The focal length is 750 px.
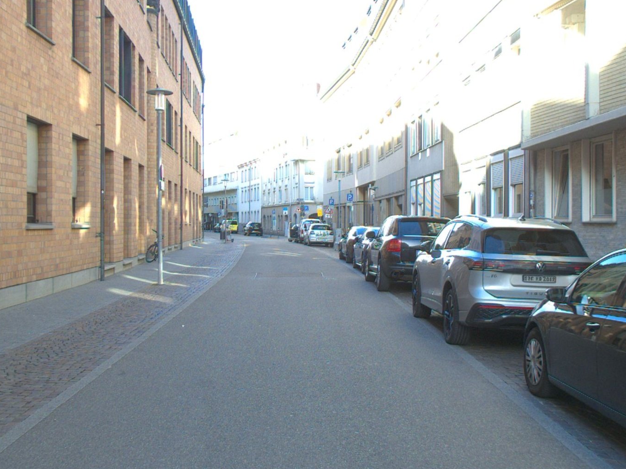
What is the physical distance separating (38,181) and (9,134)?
97.9 inches

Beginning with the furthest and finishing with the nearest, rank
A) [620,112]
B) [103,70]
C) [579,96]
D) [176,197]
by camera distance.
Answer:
[176,197] → [103,70] → [579,96] → [620,112]

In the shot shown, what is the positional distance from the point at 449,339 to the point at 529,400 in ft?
10.7

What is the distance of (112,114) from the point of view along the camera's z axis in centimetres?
2127

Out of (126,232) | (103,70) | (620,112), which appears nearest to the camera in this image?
(620,112)

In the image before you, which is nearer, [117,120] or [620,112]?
[620,112]

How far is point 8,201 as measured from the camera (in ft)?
43.6

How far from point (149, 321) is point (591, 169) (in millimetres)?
8641

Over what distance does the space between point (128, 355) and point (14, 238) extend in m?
6.10

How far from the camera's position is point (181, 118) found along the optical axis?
138 ft

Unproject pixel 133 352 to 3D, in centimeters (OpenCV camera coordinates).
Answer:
(-214, 134, 881)

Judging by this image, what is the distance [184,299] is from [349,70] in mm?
42341

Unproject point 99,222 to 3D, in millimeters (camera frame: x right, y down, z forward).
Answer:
(-5700, -311, 19721)

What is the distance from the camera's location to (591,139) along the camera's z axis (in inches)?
564

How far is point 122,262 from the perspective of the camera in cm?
2270

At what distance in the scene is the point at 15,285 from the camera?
13628 millimetres

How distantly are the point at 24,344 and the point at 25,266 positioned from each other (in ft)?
15.4

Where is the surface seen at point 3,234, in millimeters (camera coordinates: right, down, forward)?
(-5499, 13, 13031)

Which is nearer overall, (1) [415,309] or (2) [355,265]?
(1) [415,309]

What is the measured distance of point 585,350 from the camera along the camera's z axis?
5.98 meters

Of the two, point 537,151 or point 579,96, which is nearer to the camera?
point 579,96

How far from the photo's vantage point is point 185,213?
44.8 meters

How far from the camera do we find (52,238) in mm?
15752
